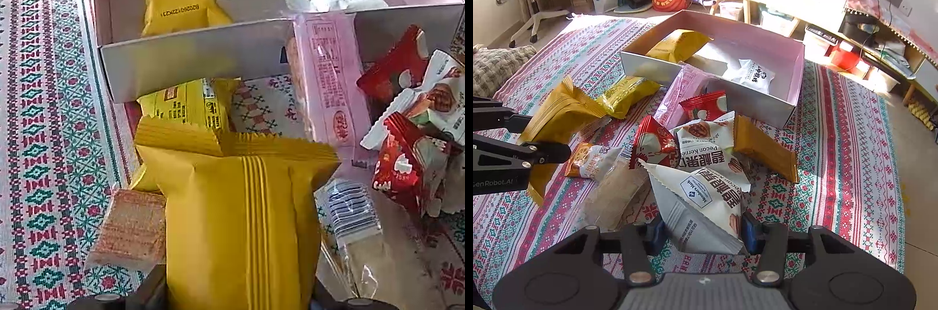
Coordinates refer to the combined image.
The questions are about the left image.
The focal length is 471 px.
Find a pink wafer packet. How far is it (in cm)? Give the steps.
Pixel: (326, 80)
Edge pixels: (299, 95), (356, 84)
Apparent span = √((356 − 299)² + (95 − 84)²) = 58 px
True span ≈ 3.2 cm
Distance = focal length × true span ÷ apparent span = 471 × 3.2 ÷ 58 = 26.0 cm
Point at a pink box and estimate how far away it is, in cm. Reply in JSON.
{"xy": [185, 55], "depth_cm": 27.4}
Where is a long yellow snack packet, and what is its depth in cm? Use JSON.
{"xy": [241, 256], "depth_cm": 12.7}
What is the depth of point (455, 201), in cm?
20.5
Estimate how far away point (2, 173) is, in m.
0.263
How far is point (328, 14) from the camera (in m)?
0.255
